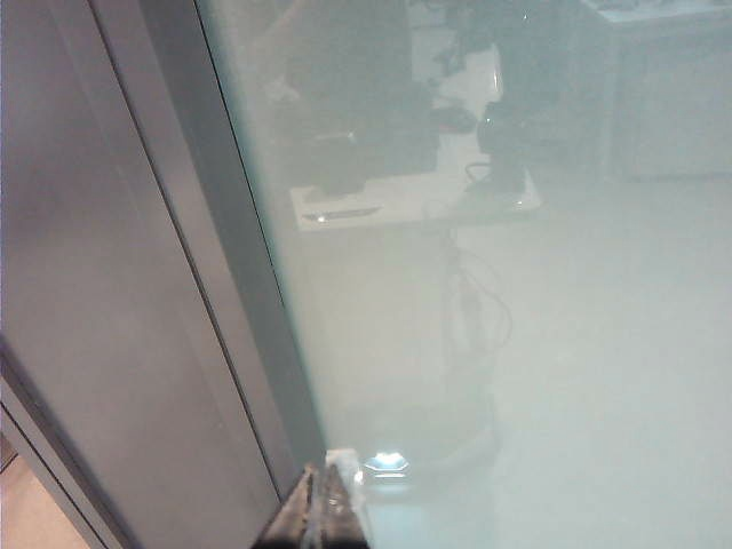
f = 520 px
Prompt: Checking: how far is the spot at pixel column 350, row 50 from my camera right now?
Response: 327 millimeters.

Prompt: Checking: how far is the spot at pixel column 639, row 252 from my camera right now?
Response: 363 millimeters.

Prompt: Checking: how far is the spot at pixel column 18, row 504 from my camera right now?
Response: 1416 millimeters.

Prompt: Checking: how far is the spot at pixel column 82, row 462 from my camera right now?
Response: 540 millimeters.

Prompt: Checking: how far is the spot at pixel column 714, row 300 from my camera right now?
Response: 371 millimeters.

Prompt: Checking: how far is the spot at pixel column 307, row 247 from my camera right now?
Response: 416 millimeters.

